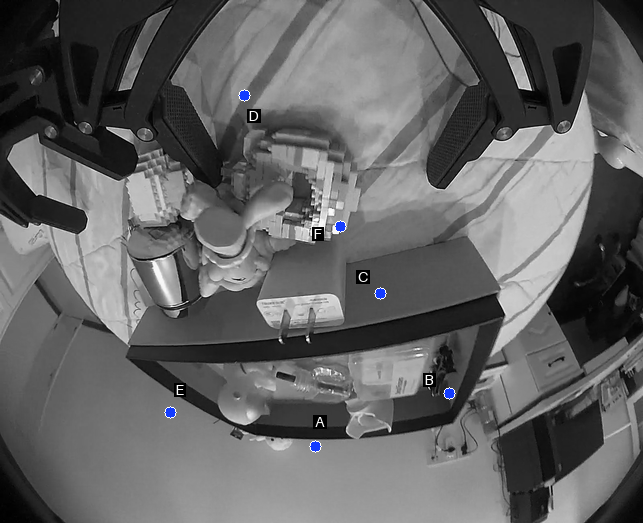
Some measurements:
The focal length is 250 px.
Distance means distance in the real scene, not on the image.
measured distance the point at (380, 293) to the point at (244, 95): 0.115 m
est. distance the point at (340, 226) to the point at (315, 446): 1.342 m
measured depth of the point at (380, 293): 0.122 m
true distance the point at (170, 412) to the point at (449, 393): 1.714 m
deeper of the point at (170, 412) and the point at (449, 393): the point at (170, 412)
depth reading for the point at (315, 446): 1.015 m
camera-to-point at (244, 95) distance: 0.088 m
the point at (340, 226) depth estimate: 0.111 m
